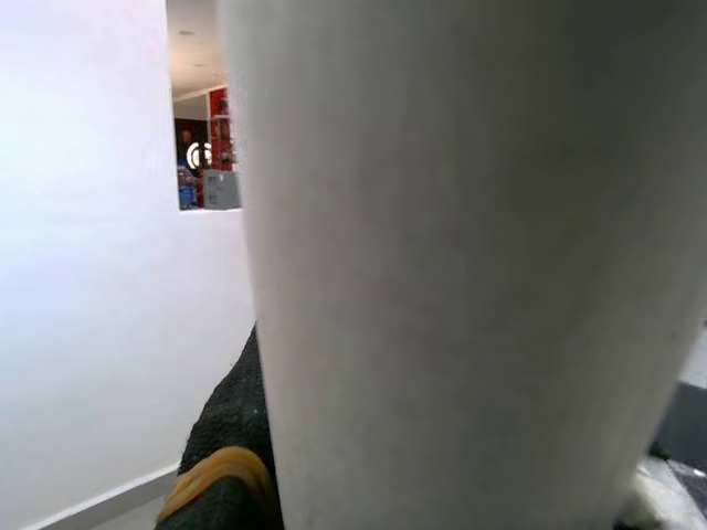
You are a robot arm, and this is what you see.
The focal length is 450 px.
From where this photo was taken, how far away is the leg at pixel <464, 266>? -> 4.9 cm
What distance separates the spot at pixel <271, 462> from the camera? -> 6.9 cm
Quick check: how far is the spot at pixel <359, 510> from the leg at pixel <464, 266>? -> 4.0 cm
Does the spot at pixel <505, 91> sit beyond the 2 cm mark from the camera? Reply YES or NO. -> YES
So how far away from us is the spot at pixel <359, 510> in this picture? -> 6.4 cm
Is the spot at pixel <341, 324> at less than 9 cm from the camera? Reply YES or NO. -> YES
